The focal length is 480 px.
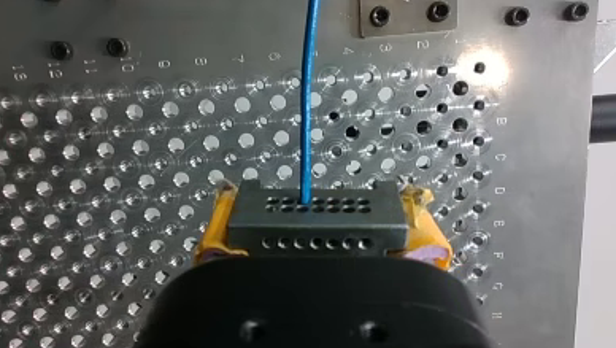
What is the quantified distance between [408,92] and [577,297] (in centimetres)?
16.8

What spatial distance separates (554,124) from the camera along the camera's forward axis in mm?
269

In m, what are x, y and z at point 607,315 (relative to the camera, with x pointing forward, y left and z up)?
(0.335, -0.213, -0.101)

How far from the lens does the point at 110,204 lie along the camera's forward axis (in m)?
0.285

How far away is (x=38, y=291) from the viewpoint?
29.9 cm

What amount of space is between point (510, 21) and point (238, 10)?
0.144 meters

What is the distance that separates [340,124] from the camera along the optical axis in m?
0.271

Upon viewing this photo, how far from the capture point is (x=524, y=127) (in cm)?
26.9

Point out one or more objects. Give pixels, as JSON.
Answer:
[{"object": "dark connector", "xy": [315, 220]}]

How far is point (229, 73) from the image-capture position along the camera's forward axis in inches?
10.48

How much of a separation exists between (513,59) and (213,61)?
164 mm

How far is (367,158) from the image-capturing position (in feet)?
0.903

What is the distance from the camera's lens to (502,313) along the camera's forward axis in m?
0.297

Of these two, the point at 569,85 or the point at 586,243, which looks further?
the point at 586,243

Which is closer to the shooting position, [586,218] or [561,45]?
[561,45]

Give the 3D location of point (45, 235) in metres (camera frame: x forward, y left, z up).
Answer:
(0.291, 0.157, -0.037)
